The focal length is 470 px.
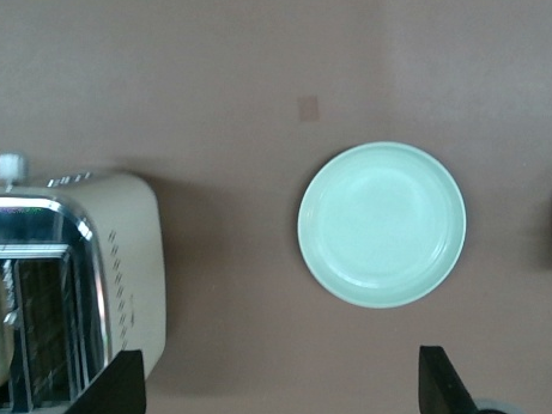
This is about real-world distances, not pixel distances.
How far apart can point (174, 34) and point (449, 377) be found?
0.511 metres

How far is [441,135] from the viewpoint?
1.775 ft

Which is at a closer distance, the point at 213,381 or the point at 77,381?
the point at 77,381

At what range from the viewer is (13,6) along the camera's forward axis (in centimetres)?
54.7

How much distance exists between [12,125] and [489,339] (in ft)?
2.119

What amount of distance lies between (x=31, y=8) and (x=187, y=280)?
0.367 m

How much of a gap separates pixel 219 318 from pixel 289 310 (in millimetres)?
88

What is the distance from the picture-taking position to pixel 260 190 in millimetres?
568

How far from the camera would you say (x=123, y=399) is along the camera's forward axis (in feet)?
0.463

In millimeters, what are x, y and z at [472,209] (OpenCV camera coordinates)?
(242, 4, 555)

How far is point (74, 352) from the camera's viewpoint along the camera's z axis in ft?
1.387

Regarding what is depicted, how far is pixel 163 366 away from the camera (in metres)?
0.617

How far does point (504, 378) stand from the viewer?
0.592 m

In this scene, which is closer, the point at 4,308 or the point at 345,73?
the point at 4,308

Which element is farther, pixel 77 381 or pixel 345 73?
pixel 345 73

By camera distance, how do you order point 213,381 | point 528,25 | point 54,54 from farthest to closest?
point 213,381 > point 54,54 > point 528,25

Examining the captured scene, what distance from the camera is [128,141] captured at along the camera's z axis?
0.567 metres

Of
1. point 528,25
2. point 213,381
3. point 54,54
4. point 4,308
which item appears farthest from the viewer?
point 213,381

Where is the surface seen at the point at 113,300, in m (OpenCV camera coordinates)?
(-0.144, 0.083, 0.428)

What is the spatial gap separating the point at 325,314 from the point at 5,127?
0.449 m

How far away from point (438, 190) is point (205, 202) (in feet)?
0.925

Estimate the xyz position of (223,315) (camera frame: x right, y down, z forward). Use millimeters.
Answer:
(-65, 136, 599)

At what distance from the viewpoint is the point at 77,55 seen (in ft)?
1.812
